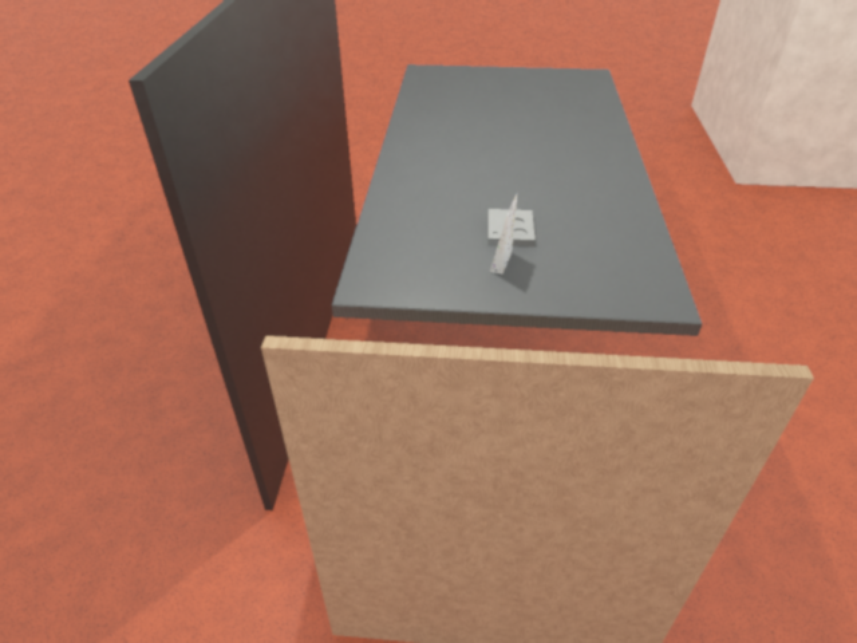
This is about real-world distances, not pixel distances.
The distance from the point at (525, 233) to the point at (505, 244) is 13.3 cm.
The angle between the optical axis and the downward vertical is 49 deg.
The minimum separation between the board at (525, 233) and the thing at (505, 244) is 1.7 cm.
